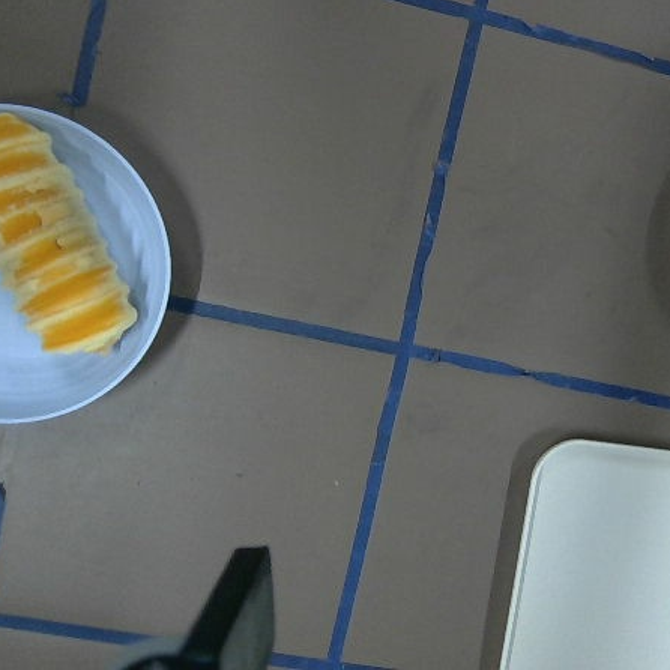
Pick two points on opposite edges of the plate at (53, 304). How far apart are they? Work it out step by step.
Actual size ≈ 18.9 cm
Edges: (53, 114), (53, 416)
Size in the image = 416 - 114 = 302 px
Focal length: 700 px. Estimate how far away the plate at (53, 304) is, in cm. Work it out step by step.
Distance from the camera = focal length * actual size / size in the image = 700 * 18.9 / 302 = 43.8 cm
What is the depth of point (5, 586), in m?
0.473
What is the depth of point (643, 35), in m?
0.495
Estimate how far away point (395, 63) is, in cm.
47.6
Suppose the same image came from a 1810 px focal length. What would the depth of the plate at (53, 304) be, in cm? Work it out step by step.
Distance from the camera = focal length * actual size / size in the image = 1810 * 18.9 / 302 = 113.3 cm
